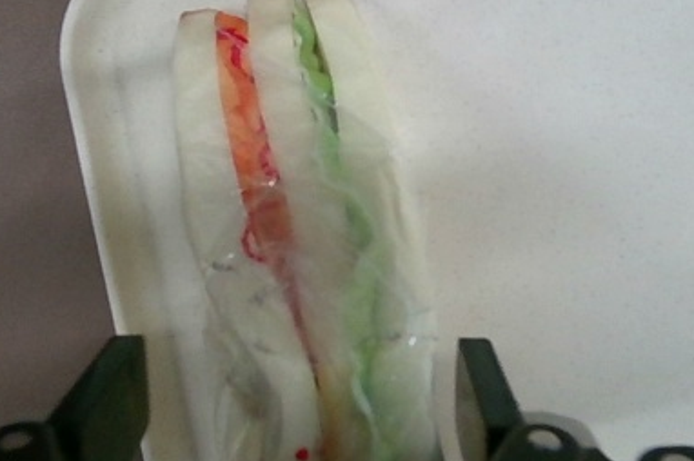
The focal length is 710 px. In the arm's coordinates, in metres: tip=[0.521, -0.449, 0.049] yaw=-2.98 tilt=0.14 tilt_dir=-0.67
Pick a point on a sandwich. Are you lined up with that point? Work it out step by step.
Sandwich: at (298, 291)
Where the gripper would land: (305, 361)
Error right in the picture: about 0.003 m
Error up in the picture: about 0.023 m
Picture right, in the arm's axes = (cos(yaw), sin(yaw)) = (cos(-2.98), sin(-2.98)) = (-0.987, -0.161)
Picture up, in the arm's axes = (-sin(yaw), cos(yaw)) = (0.161, -0.987)
Move = error right * picture right + error up * picture up = 0.003 * (-0.987, -0.161) + 0.023 * (0.161, -0.987) = (0.001, -0.023) m
Goal = tip + move = (0.521, -0.449) + (0.001, -0.023) = (0.522, -0.472) m
Distance to move = sqrt(0.001^2 + (-0.023)^2) = 0.023 m
Lined up (within 0.02 m)? 0.023 >= 0.02, so no
